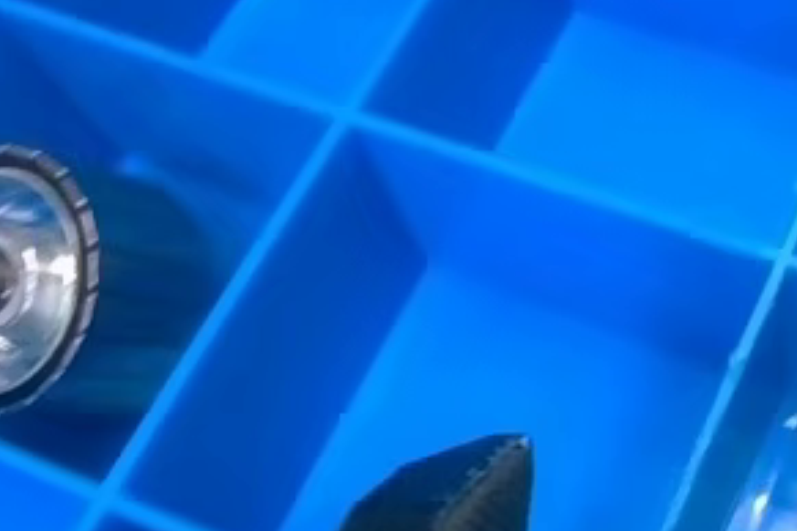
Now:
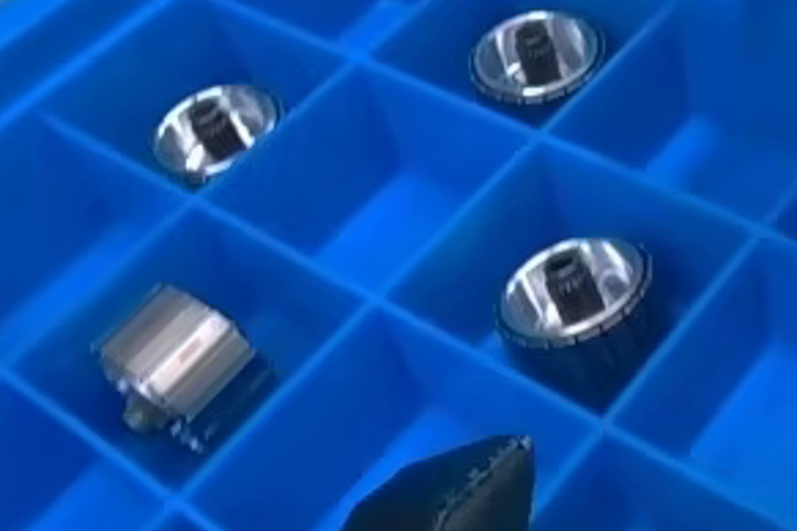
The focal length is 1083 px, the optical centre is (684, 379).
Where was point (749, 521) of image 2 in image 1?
[189, 87]
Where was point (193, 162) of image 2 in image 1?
out of view
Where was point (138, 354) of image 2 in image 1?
out of view
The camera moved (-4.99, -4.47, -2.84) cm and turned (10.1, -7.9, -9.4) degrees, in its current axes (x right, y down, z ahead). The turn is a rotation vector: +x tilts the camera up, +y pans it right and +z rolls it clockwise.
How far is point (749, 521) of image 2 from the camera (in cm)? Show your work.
Same point in image 1: (189, 87)
Lens distortion: small
Without the rotation = (189, 87) rotated by (-10.1, 7.9, 9.4) degrees = (407, 235)
Disparity in x = 407 − 749 = -342 px
Pixels from centre = 407 − 684 = -277 px
Depth = (focal length × move right − pixels from centre × move ahead) ÷ disparity = (1083 × (-4.99) − (-277) × (-2.84)) ÷ (-342) = (-5404.17 − 786.68) ÷ (-342) = -6190.85 ÷ (-342) = 18.1 cm
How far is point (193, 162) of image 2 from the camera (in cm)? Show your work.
Same point in image 1: out of view, so can't triangulate
Depth ≈ 25.3 cm
